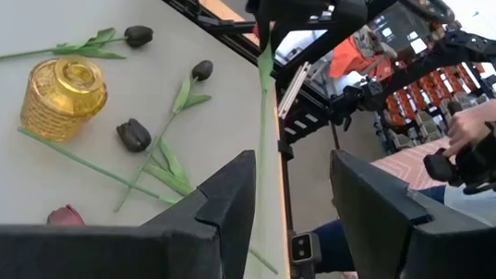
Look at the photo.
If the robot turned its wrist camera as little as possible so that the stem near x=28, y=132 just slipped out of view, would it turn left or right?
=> right
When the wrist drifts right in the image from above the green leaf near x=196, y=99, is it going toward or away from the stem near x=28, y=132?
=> away from
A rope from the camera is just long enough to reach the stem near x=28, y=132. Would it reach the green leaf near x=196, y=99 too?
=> no
